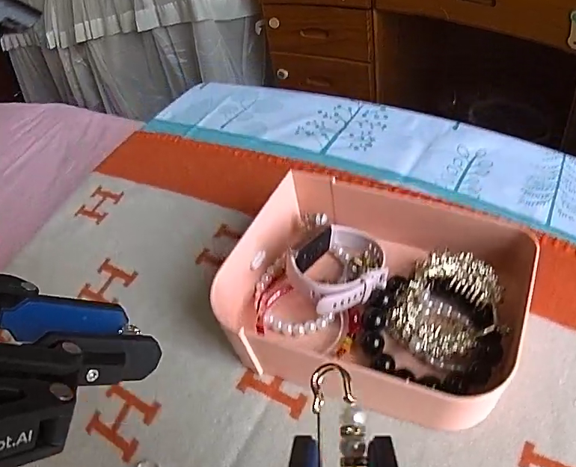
Range to the surface at (x=130, y=406)? Answer in mm. Roughly is fine. Say it as you would aloud.
Two hundred seventy-three millimetres.
Range to the surface at (x=343, y=209)? Answer in mm. Roughly is fine. Say it as you would aloud.
Three hundred twenty-nine millimetres.
Range to the surface at (x=366, y=38)? Answer in mm. Roughly is fine. Say it as you would aloud.
One thousand eighty millimetres.
Range to the surface at (x=509, y=328)? Answer in mm. Roughly is fine. Say it as you would aloud.
Two hundred thirty-eight millimetres.
Range to the surface at (x=451, y=385)? Answer in mm. Roughly is fine. Say it as you would aloud.
Two hundred thirty-one millimetres.
Range to the surface at (x=299, y=67)? Answer in mm. Roughly is fine. Say it as you would aloud.
One thousand two hundred sixty-eight millimetres.
how far the surface at (x=366, y=38) from the surface at (x=451, y=385)
Answer in mm. Roughly is fine. Say it as you would aloud.
One thousand thirty-six millimetres.
distance camera the surface at (x=465, y=235)
Answer in mm. Roughly is fine. Say it as you would aloud.
Two hundred eighty-eight millimetres.
